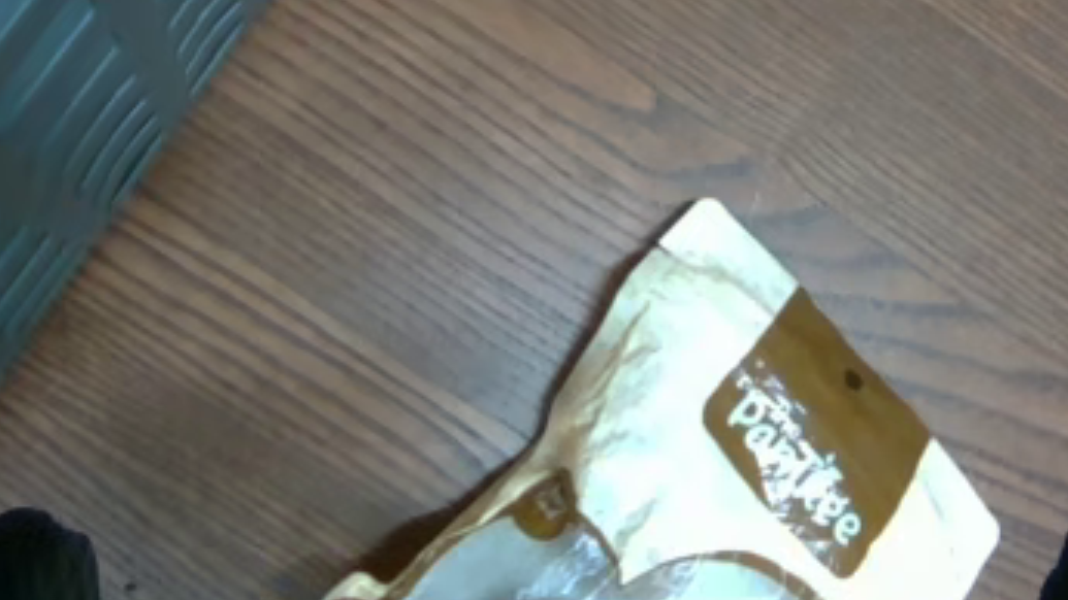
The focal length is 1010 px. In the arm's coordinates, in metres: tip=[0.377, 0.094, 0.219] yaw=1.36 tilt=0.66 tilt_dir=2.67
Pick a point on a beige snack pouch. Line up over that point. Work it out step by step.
Beige snack pouch: pixel (732, 533)
Spot straight below the gripper: (409, 446)
Gap right in the image ≈ 0.093 m
Gap up in the image ≈ -0.023 m
Image right, in the arm's axes = (cos(yaw), sin(yaw)) = (cos(1.36), sin(1.36)) = (0.209, 0.978)
Image up, in the arm's axes = (-sin(yaw), cos(yaw)) = (-0.978, 0.209)
Move = gap right · image right + gap up · image up = 0.093 · (0.209, 0.978) + (-0.023) · (-0.978, 0.209) = (0.042, 0.086) m
New position = tip + move = (0.377, 0.094) + (0.042, 0.086) = (0.419, 0.180) m
Distance to move = √(0.042² + 0.086²) = 0.096 m
Lined up already (within 0.02 m)? 0.096 ≥ 0.02, so no
